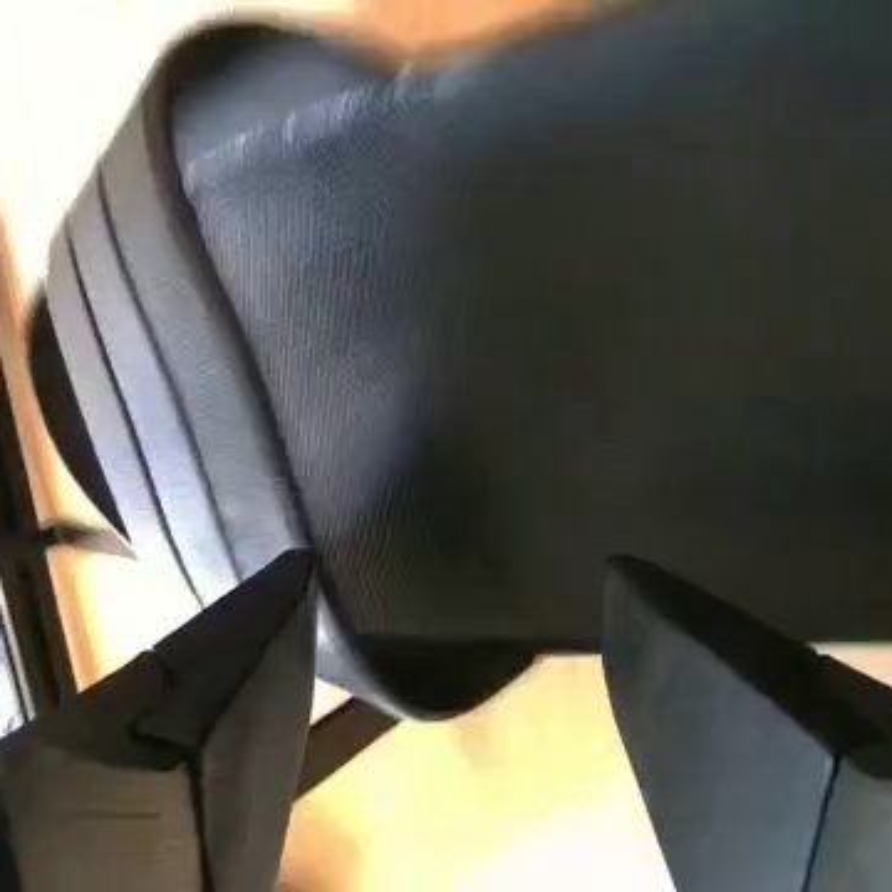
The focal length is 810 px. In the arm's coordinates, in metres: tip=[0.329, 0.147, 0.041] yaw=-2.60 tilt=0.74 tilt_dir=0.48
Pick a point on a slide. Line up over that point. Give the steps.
Slide: at (593, 325)
Spot straight below the gripper: (609, 515)
Gap right in the image ≈ -0.003 m
Gap up in the image ≈ 0.032 m
Image right, in the arm's axes = (cos(yaw), sin(yaw)) = (cos(-2.60), sin(-2.60)) = (-0.857, -0.516)
Image up, in the arm's axes = (-sin(yaw), cos(yaw)) = (0.516, -0.857)
Move = gap right · image right + gap up · image up = -0.003 · (-0.857, -0.516) + 0.032 · (0.516, -0.857) = (0.019, -0.026) m
Goal = tip + move = (0.329, 0.147) + (0.019, -0.026) = (0.348, 0.121) m
Length of the move = √(0.019² + (-0.026)²) = 0.032 m
Lined up already (within 0.02 m)? 0.032 ≥ 0.02, so no
